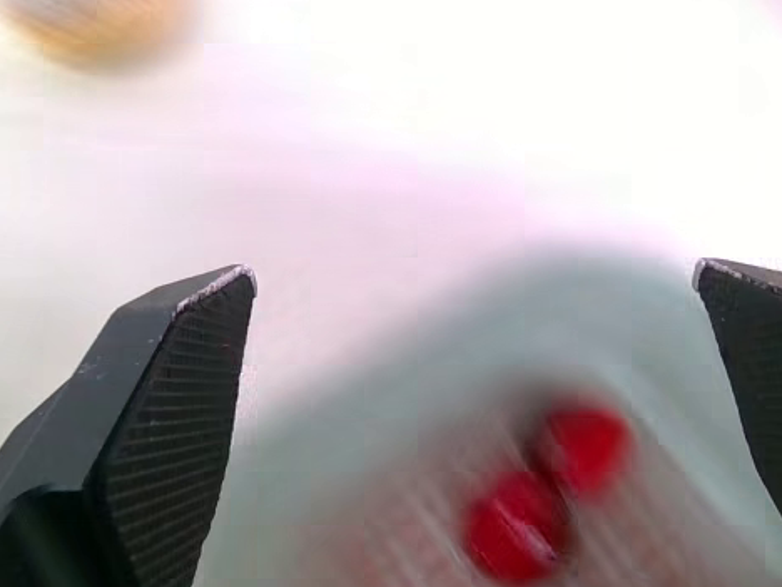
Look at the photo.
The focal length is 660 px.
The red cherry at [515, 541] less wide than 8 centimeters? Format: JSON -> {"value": true}
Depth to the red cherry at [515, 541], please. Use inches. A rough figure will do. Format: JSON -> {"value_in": 8}
